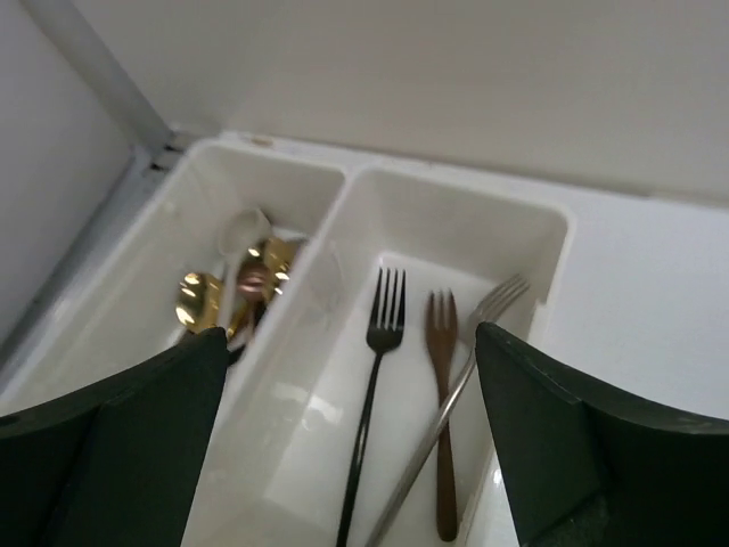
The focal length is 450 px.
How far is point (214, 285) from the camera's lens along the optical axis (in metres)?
0.343

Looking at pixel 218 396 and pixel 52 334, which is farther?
pixel 52 334

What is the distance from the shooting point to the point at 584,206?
1.183 feet

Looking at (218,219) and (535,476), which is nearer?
(535,476)

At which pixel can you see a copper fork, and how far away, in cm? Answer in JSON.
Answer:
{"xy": [445, 479], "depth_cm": 27.2}

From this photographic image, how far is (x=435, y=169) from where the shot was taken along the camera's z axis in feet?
1.347

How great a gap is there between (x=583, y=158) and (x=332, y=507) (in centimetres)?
31.2

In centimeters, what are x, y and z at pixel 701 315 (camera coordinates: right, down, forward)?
(22.6, 2.6, 30.1)

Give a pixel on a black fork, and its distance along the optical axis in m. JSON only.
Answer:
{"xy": [386, 333], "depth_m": 0.322}

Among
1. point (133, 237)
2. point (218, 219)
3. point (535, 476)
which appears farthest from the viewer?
point (218, 219)

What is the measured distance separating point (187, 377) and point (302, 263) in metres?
0.157

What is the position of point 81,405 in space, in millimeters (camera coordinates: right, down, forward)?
(-54, 24, 84)

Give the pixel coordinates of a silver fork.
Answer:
[484,313]

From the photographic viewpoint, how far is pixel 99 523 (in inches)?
3.08

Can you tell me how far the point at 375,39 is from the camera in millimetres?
325

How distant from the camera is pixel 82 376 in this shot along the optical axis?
0.305 meters

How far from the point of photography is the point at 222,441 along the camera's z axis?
23.4 centimetres

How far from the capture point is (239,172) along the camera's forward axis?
364mm

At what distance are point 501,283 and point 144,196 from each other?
1.295 feet

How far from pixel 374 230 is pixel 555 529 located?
10.47 inches
